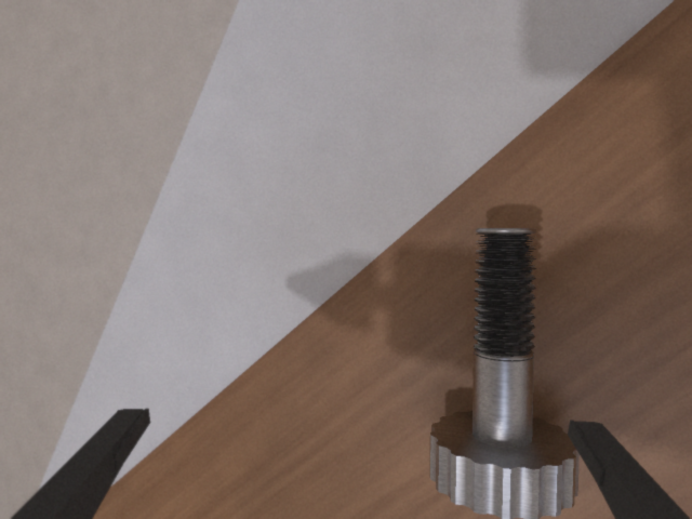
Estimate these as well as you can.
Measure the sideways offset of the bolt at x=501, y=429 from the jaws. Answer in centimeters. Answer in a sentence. The TCP must translate sideways to align with the bolt at x=501, y=429, by 4.6 centimeters right.
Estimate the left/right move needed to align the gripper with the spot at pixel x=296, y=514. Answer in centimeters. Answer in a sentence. The left/right gap between the gripper fingers and the spot at pixel x=296, y=514 measures 2.7 centimeters left.
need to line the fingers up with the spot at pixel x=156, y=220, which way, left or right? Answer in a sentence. Relative to the gripper, the spot at pixel x=156, y=220 is on the left.
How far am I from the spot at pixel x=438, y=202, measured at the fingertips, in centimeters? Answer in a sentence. Right now, the spot at pixel x=438, y=202 is 10.0 centimeters from the gripper tips.
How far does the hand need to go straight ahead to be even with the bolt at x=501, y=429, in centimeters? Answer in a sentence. Ignoring sideways offset, the bolt at x=501, y=429 is ahead of the fingertips along the tool axis by 2.9 centimeters.
